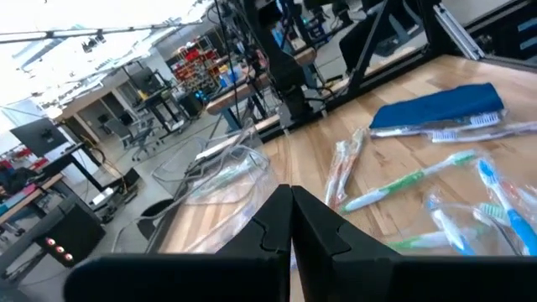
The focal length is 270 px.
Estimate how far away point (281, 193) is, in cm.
9.5
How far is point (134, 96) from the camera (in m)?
5.53
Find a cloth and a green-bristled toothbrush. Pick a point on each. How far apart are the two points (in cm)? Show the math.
Cloth: at (471, 100), depth ≈ 43.3 cm
Green-bristled toothbrush: at (459, 158), depth ≈ 35.1 cm
Difference across the image ≈ 12.1 cm
Depth difference = 43.3 − 35.1 = 8.2 cm
Straight-line distance = √(difference across the image² + depth difference²) = √(12.1² + 8.2²) = 14.6 cm
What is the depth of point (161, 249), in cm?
55.4
